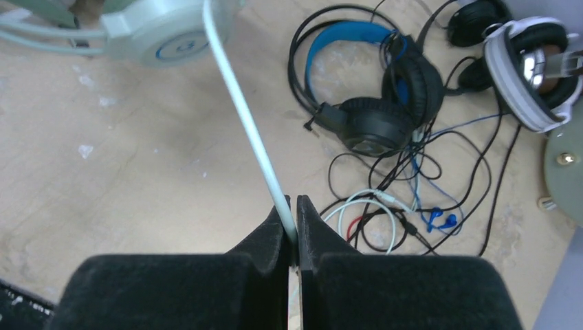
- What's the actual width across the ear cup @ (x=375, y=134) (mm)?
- 87 millimetres
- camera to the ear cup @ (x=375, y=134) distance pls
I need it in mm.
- 371 millimetres
